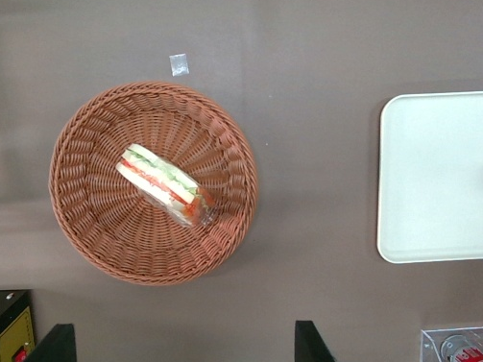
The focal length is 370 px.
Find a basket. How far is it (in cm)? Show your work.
Position in the image: (92, 234)
Edge pixels: (49, 183), (256, 183)
Apparent size = 256 − 49 = 207 px
Real size ≈ 29.4 cm
Depth = focal length × real size / apparent size = 370 × 29.4 / 207 = 52.6 cm
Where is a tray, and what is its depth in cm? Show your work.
Position in the image: (444, 176)
Edge pixels: (445, 93), (445, 260)
Apparent size = 260 − 93 = 167 px
Real size ≈ 26.5 cm
Depth = focal length × real size / apparent size = 370 × 26.5 / 167 = 58.7 cm
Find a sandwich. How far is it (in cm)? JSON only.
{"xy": [164, 183], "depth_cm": 47.8}
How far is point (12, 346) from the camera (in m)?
0.548
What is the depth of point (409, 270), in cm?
61.0
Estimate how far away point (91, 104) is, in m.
0.508
